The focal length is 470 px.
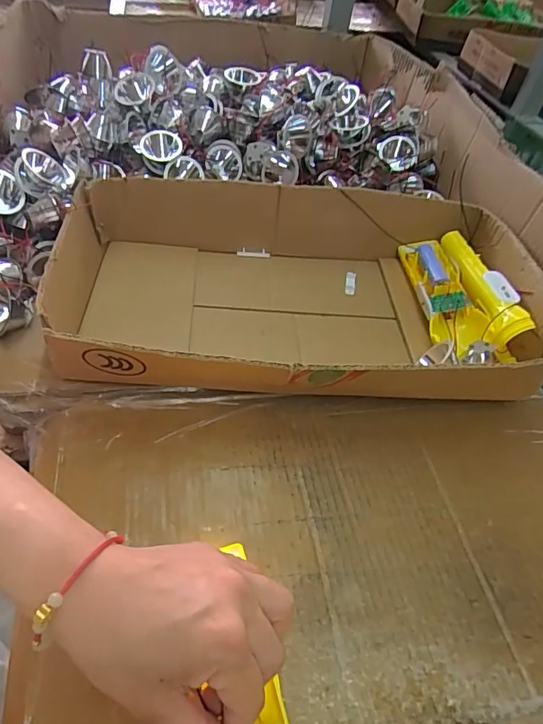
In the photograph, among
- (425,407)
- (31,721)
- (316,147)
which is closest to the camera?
(31,721)

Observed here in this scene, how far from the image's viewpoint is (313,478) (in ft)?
1.17

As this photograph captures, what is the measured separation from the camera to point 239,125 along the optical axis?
0.51 m

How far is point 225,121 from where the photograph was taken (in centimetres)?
52.0

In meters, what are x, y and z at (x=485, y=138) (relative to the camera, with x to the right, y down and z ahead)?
(0.206, -0.216, 0.486)

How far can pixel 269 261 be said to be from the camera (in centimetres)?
50.7

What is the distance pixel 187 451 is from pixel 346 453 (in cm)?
12.6

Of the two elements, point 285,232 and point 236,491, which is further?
point 285,232

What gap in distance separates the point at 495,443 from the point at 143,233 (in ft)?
1.26

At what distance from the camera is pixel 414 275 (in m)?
0.47

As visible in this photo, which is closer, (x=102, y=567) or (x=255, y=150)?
(x=102, y=567)

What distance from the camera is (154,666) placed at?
0.18m

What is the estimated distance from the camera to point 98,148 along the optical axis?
1.545ft

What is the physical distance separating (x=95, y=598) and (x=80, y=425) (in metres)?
0.20

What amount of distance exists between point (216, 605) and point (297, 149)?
0.46m

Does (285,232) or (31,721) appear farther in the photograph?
(285,232)

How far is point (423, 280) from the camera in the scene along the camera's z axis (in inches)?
17.80

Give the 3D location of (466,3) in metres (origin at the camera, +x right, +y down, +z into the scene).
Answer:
(0.380, -0.704, 0.996)

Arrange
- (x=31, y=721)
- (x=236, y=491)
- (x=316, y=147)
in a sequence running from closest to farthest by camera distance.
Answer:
(x=31, y=721) < (x=236, y=491) < (x=316, y=147)

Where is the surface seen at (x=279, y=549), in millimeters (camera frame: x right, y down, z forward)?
(5, 129, 318)

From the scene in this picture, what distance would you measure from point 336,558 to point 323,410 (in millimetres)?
123

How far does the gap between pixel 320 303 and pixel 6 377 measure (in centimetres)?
28.8

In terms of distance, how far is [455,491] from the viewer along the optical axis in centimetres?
35.7
